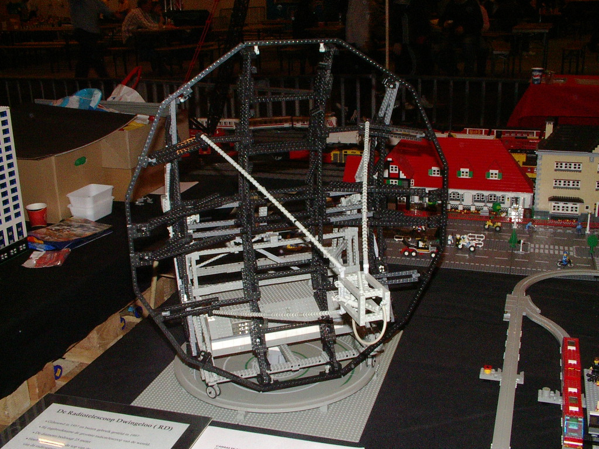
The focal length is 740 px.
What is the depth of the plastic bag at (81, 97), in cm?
346.0
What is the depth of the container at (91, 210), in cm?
279.1
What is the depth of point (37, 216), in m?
2.684
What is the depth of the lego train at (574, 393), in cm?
151.6
